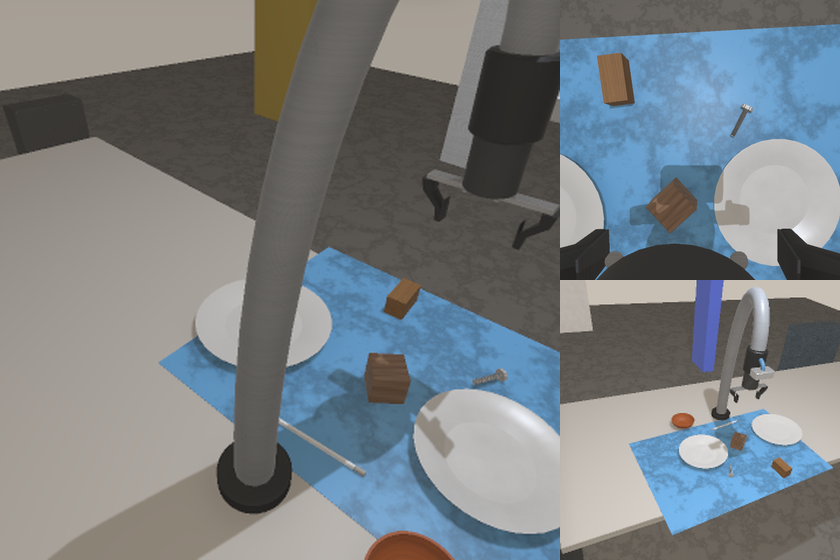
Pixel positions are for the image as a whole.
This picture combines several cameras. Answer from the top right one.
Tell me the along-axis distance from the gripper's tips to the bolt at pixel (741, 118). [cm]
approximately 25.7 centimetres

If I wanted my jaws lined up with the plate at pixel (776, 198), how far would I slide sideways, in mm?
114 millimetres right

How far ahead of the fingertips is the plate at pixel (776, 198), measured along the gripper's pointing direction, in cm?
approximately 26.5 centimetres

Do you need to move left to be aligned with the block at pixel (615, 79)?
yes

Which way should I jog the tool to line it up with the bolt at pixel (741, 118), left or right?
right

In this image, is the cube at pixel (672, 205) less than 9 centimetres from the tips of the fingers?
no

